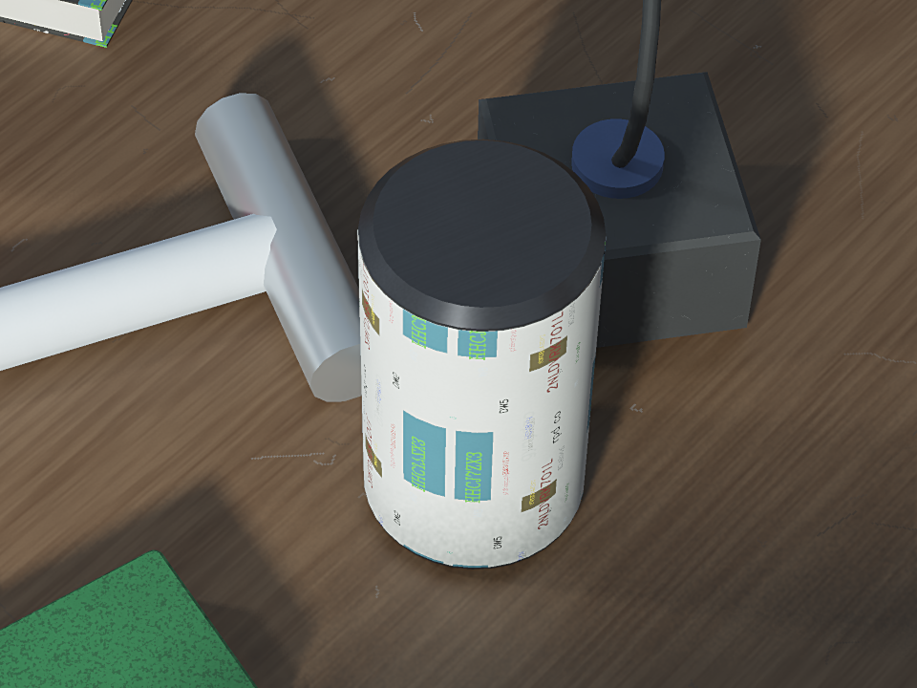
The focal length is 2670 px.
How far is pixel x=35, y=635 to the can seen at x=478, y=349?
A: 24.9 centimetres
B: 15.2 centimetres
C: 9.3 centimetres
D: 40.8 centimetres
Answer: B
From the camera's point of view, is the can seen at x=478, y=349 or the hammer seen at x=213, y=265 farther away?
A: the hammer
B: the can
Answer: A
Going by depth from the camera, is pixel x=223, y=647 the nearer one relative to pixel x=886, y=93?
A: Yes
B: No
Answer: A
